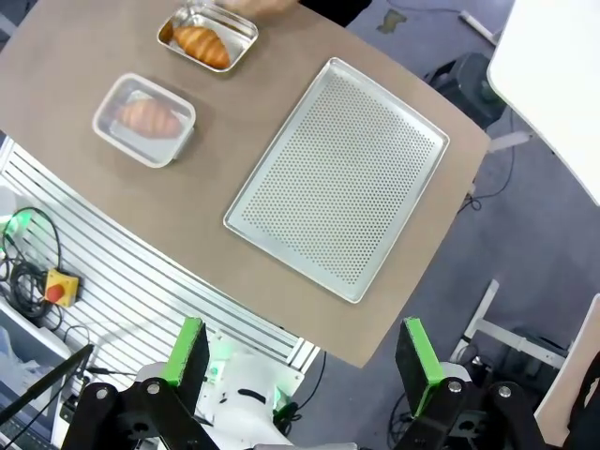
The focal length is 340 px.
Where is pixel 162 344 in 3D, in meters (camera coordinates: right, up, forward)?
(-0.338, -0.277, 0.756)

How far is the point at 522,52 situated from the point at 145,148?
976 millimetres

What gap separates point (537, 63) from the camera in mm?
705

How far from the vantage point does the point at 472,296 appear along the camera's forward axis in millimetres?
1674

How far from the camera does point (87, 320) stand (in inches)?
28.81

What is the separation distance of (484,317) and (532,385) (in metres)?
0.525

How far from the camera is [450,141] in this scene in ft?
2.211

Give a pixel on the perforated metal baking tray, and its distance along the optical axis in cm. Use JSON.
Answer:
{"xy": [342, 178], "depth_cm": 65.0}

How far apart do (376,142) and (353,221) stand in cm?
16.8

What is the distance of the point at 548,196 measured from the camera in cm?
172.5

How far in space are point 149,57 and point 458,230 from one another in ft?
5.237

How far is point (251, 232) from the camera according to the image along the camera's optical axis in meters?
0.633

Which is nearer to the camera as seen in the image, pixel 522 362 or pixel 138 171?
pixel 138 171

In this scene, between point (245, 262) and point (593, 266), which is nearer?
point (245, 262)

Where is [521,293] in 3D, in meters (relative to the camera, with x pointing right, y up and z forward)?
(1.329, -0.375, 1.719)

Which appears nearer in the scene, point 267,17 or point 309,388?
point 267,17

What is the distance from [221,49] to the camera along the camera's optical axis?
0.586 metres

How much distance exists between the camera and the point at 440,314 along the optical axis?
1.657 m
